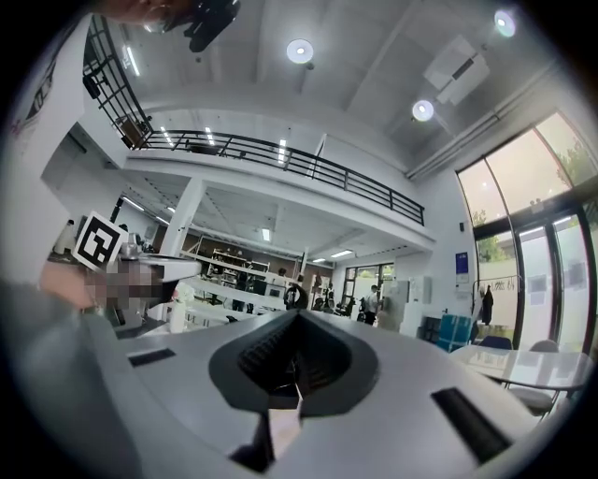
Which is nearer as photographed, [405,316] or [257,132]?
[405,316]

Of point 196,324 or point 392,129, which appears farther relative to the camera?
point 392,129

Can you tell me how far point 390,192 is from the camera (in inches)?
125.72

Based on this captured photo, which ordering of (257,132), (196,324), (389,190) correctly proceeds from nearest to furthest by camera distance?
(196,324) → (389,190) → (257,132)

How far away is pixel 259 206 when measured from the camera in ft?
10.848

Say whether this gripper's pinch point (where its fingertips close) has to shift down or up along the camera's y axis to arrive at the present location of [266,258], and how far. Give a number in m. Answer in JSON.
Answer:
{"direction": "down", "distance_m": 0.908}

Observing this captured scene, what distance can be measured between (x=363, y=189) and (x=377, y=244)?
2047 mm

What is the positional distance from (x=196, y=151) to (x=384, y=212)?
174.11 inches

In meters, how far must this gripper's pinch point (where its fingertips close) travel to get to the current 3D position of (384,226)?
3.090

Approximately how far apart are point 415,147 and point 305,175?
442.7 centimetres

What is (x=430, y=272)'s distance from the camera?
2.884 metres

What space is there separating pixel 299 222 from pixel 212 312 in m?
2.882

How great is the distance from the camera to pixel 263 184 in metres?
2.254

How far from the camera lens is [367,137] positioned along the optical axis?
11.580 ft

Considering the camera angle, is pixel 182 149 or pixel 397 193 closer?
pixel 182 149

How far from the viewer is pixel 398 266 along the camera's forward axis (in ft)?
13.184

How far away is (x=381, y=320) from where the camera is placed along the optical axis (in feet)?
11.456

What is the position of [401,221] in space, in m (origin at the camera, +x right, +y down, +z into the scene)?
(2.208, -0.423, 2.709)

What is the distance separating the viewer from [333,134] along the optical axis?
3266 mm

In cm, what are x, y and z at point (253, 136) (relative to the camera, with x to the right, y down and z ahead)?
(-207.0, -454.2, 513.3)

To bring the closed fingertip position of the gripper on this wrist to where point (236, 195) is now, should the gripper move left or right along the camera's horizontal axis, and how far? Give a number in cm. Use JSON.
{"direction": "left", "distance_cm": 147.4}

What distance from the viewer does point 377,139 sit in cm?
359.8

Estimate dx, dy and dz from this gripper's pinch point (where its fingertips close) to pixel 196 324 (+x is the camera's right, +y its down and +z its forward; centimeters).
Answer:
(-221.1, 172.6, 220.9)

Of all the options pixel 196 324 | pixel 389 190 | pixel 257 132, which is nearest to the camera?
pixel 196 324

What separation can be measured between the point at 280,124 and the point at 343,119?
8.185ft

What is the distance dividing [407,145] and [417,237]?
3.431m

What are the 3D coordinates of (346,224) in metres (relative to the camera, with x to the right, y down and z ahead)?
(0.891, -0.323, 2.700)
